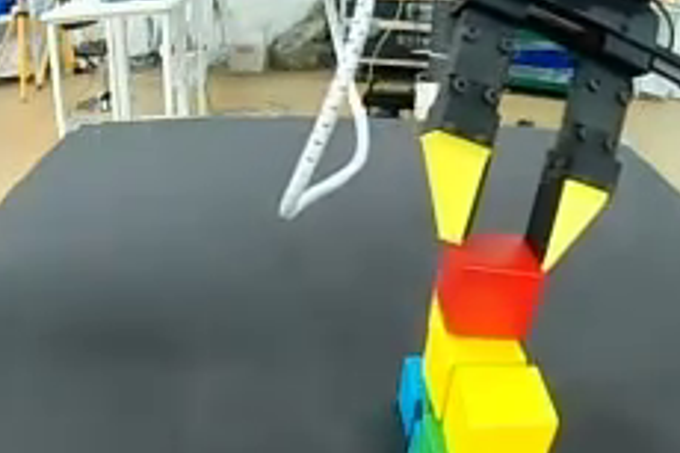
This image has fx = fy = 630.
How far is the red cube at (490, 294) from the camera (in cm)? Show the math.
True span ≈ 3.7 cm
Endpoints: (490, 235), (490, 336)
Span in pixels = 336 − 235 = 101 px
Distance = focal length × true span ÷ span in pixels = 630 × 3.7 ÷ 101 = 23.1 cm
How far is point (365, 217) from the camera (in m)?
0.499
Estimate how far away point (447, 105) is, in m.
0.208
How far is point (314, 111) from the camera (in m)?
3.231
